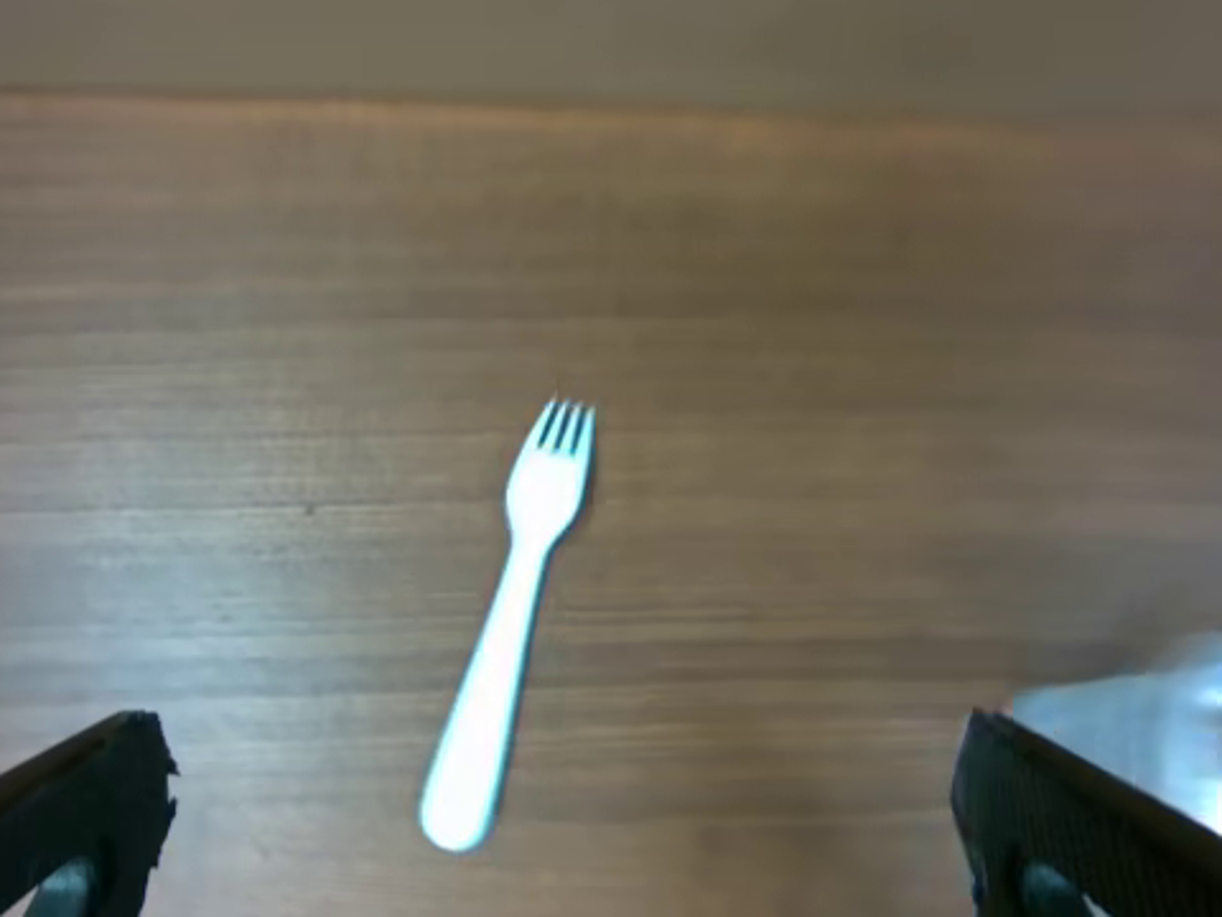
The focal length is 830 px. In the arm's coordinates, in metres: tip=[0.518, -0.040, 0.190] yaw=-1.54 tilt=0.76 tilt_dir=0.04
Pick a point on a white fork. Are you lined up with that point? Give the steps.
White fork: pixel (551, 467)
Going straight down, the gripper lands at: (569, 729)
Error right in the image: about -0.007 m
Error up in the image: about 0.093 m
Image right, in the arm's axes = (cos(yaw), sin(yaw)) = (cos(-1.54), sin(-1.54)) = (0.031, -1.000)
Image up, in the arm's axes = (-sin(yaw), cos(yaw)) = (1.000, 0.031)
Move = error right * image right + error up * image up = -0.007 * (0.031, -1.000) + 0.093 * (1.000, 0.031) = (0.093, 0.010) m
Goal = tip + move = (0.518, -0.040) + (0.093, 0.010) = (0.611, -0.030) m
Length of the move = sqrt(0.093^2 + 0.010^2) = 0.094 m
Lined up (within 0.02 m)? 0.094 >= 0.02, so no
